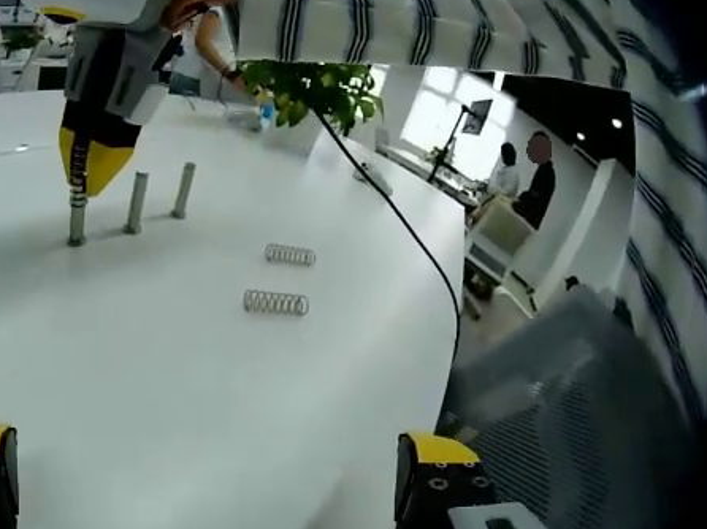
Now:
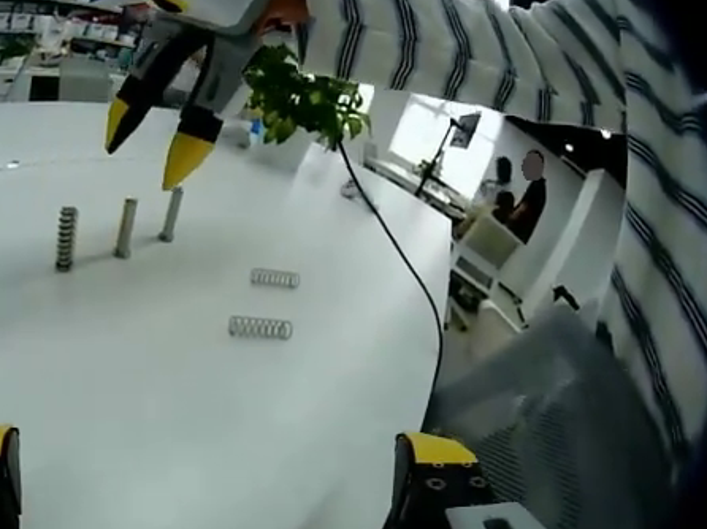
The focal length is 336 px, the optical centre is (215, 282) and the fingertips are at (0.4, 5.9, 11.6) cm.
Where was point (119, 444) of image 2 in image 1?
[127, 424]
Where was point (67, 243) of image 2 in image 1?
[76, 218]
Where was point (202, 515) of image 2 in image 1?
[211, 501]
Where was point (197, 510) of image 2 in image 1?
[206, 496]
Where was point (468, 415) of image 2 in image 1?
[485, 400]
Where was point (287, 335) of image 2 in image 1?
[303, 310]
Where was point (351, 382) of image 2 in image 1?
[369, 360]
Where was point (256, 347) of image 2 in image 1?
[271, 323]
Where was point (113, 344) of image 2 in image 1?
[123, 319]
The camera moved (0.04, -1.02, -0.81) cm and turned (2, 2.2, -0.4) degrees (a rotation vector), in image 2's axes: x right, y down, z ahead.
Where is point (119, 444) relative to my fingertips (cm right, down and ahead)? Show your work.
In image 1: (127, 424)
Lens distortion: too large to triangulate
Depth ~ 16.2 cm
Right of the camera ~ -5.2 cm
Down from the camera ~ 8.8 cm
Offset = (right, down, depth) - fingertips = (-5.2, 8.8, 16.2) - (0.4, 5.9, 11.6) = (-5.6, 2.9, 4.6) cm
Between the fingers? no
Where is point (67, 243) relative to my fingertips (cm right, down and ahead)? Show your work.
In image 1: (76, 218)
Lens distortion: too large to triangulate
Depth ~ 24.9 cm
Right of the camera ~ -11.8 cm
Down from the camera ~ -3.2 cm
Offset = (right, down, depth) - fingertips = (-11.8, -3.2, 24.9) - (0.4, 5.9, 11.6) = (-12.2, -9.1, 13.3) cm
Between the fingers? no
